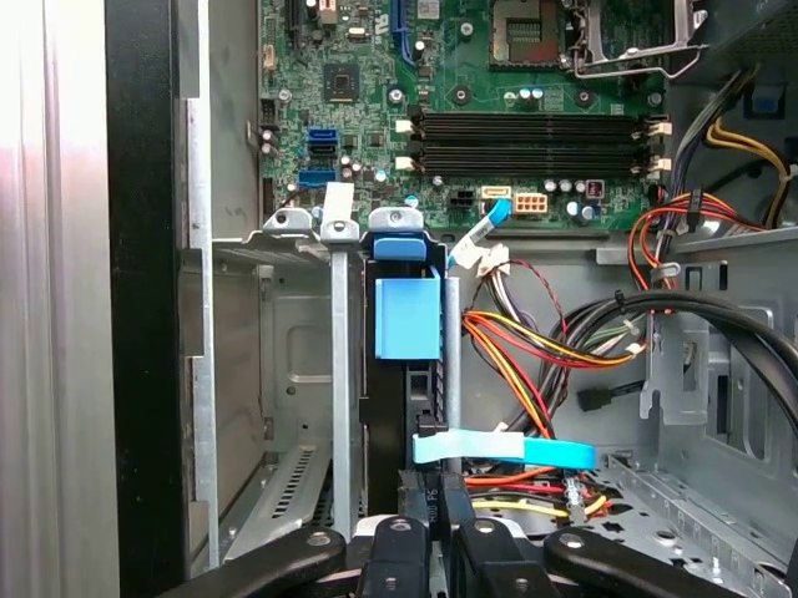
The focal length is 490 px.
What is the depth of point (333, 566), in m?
0.10
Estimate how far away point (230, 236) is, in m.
0.25
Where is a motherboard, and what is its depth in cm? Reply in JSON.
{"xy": [444, 106], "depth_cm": 29.6}
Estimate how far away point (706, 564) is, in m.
0.20
